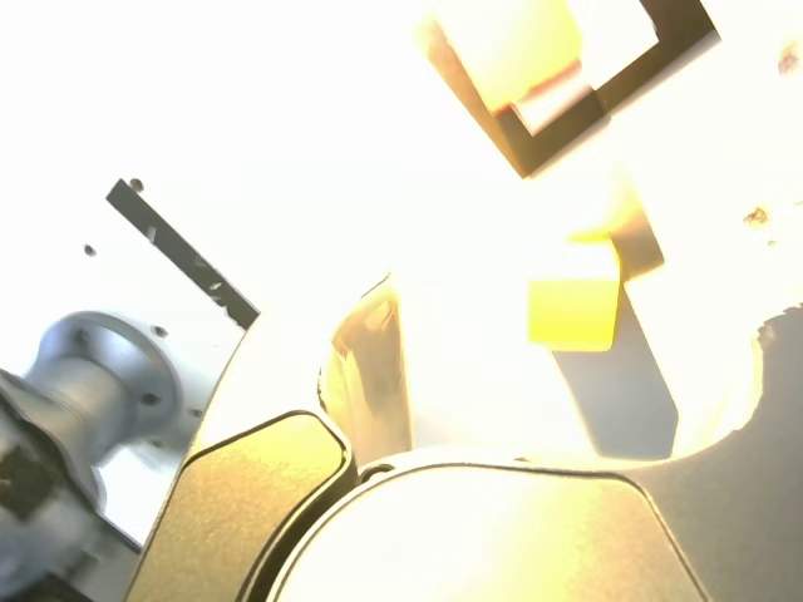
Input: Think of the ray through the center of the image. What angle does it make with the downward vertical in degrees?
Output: 30°
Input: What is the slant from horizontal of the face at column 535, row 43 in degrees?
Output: 1°
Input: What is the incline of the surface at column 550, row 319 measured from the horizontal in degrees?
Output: 8°
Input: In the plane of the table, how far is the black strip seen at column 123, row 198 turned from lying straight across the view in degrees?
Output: 46°
